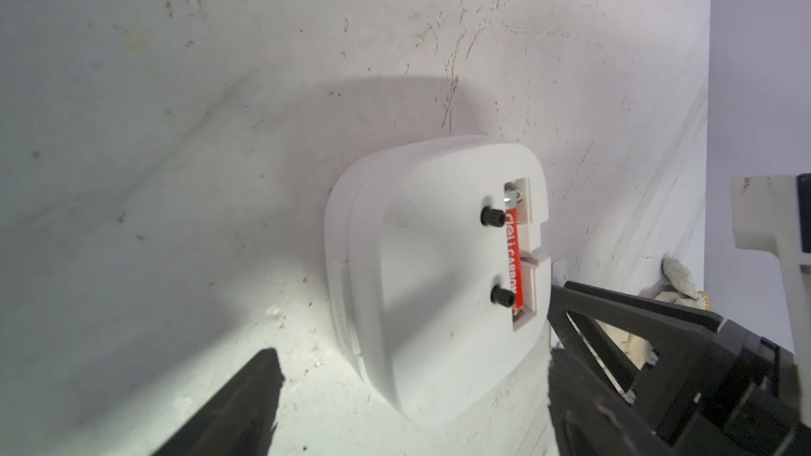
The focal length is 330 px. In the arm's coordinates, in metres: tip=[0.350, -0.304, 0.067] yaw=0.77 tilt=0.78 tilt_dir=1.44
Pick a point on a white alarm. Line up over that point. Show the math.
White alarm: at (413, 298)
Spot straight below the gripper: (404, 357)
Gap right in the image ≈ 0.003 m
Gap up in the image ≈ 0.016 m
Image right, in the arm's axes = (cos(yaw), sin(yaw)) = (cos(0.77), sin(0.77)) = (0.718, 0.696)
Image up, in the arm's axes = (-sin(yaw), cos(yaw)) = (-0.696, 0.718)
Move = gap right × image right + gap up × image up = 0.003 × (0.718, 0.696) + 0.016 × (-0.696, 0.718) = (-0.009, 0.014) m
Goal = tip + move = (0.350, -0.304) + (-0.009, 0.014) = (0.341, -0.290) m
Distance to move = √((-0.009)² + 0.014²) = 0.017 m
Already lined up (within 0.02 m)? 0.017 < 0.02, so yes
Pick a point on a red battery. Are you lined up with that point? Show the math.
Red battery: at (512, 258)
Spot straight below the gripper: (404, 357)
Gap right in the image ≈ 0.056 m
Gap up in the image ≈ 0.020 m
Image right, in the arm's axes = (cos(yaw), sin(yaw)) = (cos(0.77), sin(0.77)) = (0.718, 0.696)
Image up, in the arm's axes = (-sin(yaw), cos(yaw)) = (-0.696, 0.718)
Move = gap right × image right + gap up × image up = 0.056 × (0.718, 0.696) + 0.020 × (-0.696, 0.718) = (0.026, 0.053) m
Goal = tip + move = (0.350, -0.304) + (0.026, 0.053) = (0.376, -0.251) m
Distance to move = √(0.026² + 0.053²) = 0.059 m
Lined up (within 0.02 m)? 0.059 ≥ 0.02, so no
